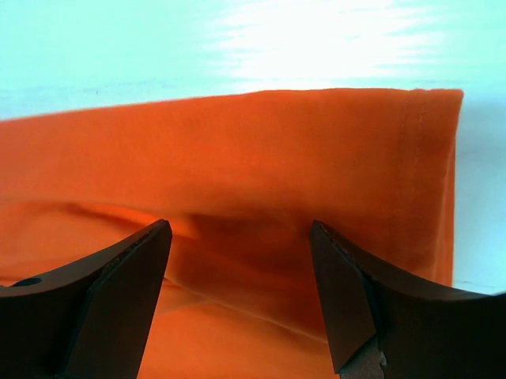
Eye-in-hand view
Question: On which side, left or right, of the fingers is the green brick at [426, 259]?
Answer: No green brick in this image.

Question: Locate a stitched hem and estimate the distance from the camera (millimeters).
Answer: [411, 158], 129 mm

